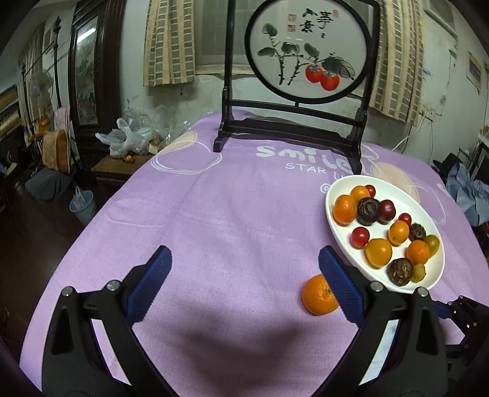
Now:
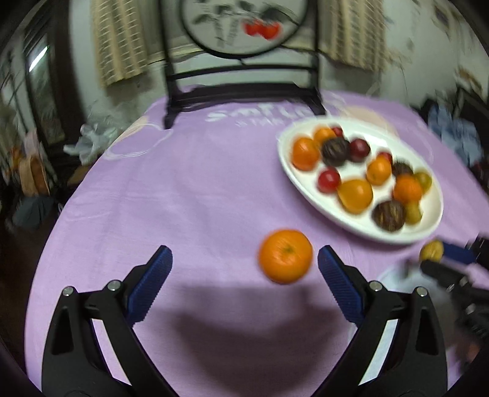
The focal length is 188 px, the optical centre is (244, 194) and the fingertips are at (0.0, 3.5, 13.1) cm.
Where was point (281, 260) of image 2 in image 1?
[322, 297]
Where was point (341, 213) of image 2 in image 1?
[365, 266]
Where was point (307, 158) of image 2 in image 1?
[347, 216]
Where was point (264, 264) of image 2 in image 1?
[306, 298]
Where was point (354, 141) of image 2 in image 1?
[383, 202]
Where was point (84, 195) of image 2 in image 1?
[130, 200]
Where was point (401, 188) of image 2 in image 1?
[414, 250]
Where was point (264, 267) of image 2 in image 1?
[306, 301]
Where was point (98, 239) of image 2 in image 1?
[146, 250]
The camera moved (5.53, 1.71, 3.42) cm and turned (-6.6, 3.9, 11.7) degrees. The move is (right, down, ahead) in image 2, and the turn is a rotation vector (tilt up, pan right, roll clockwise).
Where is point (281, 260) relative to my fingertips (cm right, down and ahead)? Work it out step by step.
In image 1: (322, 297)
Lens distortion: too large to triangulate
Depth by eye ≈ 13.0 cm
Right of the camera ≈ 2.8 cm
Down from the camera ≈ 4.9 cm
Offset = (right, down, depth) − fingertips = (2.8, 4.9, 13.0) − (0.0, 3.5, 13.1) = (2.8, 1.4, -0.1) cm
Between the fingers? maybe
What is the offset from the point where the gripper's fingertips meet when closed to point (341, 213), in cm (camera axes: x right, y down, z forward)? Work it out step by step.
In image 1: (365, 266)
Lens distortion: too large to triangulate
Depth by eye ≈ 18.3 cm
Right of the camera ≈ 10.4 cm
Down from the camera ≈ 2.1 cm
Offset = (right, down, depth) − fingertips = (10.4, 2.1, 18.3) − (0.0, 3.5, 13.1) = (10.4, -1.4, 5.2) cm
Between the fingers? no
